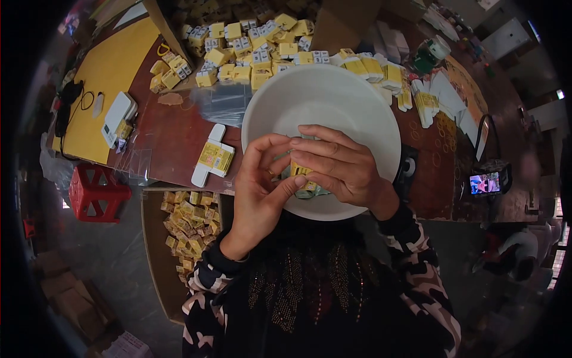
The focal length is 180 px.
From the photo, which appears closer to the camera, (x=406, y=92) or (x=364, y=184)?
(x=364, y=184)

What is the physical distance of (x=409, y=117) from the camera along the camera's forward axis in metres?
0.467

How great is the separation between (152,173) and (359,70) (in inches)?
23.98

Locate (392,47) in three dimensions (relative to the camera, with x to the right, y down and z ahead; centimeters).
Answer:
(31.0, -41.9, 40.7)

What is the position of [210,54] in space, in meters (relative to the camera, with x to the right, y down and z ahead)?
(-0.205, -0.302, 0.333)

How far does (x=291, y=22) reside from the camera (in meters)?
0.299

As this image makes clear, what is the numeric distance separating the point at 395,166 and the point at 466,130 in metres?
0.487

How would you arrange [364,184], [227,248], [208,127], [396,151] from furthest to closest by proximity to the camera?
[208,127]
[396,151]
[227,248]
[364,184]

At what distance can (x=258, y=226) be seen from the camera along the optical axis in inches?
8.26

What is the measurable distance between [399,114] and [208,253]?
589 mm

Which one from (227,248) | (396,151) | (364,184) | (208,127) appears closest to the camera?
(364,184)

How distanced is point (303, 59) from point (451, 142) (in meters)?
0.573

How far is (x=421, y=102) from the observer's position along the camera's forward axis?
433mm

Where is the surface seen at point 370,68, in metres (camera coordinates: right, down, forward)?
(0.194, -0.285, 0.384)

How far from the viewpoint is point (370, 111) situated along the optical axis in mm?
375

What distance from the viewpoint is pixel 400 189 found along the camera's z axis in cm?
40.0

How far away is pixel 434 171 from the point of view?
0.466 metres

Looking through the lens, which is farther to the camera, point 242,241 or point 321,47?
point 321,47

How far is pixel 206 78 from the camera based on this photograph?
0.354 metres

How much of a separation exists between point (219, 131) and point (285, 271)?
0.335m

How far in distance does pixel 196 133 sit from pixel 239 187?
1.009ft

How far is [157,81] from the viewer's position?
14.66 inches
